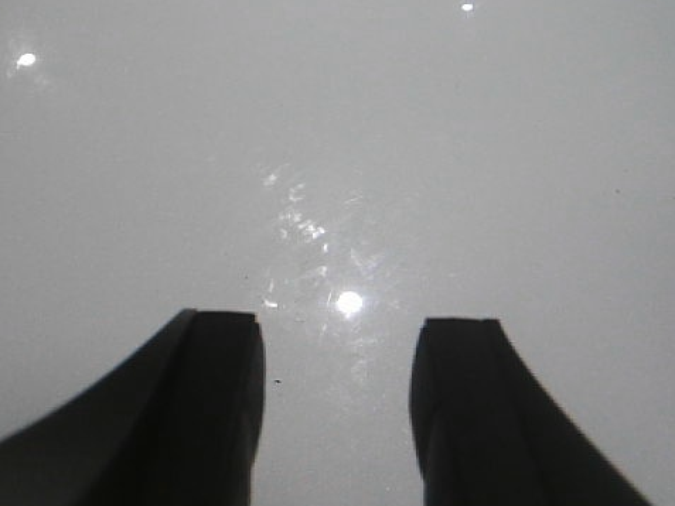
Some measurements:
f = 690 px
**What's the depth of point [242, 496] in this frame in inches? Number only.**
4

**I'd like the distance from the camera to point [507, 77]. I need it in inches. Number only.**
19

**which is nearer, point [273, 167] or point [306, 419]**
point [306, 419]

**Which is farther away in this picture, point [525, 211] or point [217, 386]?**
point [525, 211]

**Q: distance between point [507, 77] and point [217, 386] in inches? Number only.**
18

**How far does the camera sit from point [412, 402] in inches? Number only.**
5

